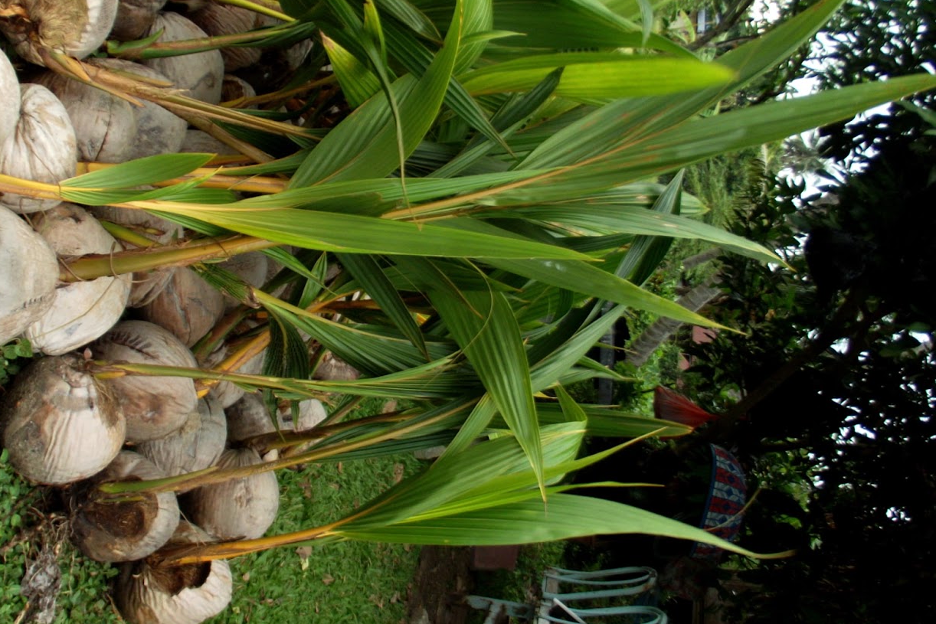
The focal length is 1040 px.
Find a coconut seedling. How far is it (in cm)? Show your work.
Pixel: (59, 422)
Edges: (35, 358), (81, 479)
Apparent size = sqrt((81 - 35)**2 + (479 - 358)**2) = 129 px
Actual size ~ 18.9 cm
Distance from the camera = focal length * actual size / apparent size = 1040 * 18.9 / 129 = 152.4 cm
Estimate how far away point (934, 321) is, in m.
2.227
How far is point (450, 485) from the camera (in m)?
1.418
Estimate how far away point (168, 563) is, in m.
1.712
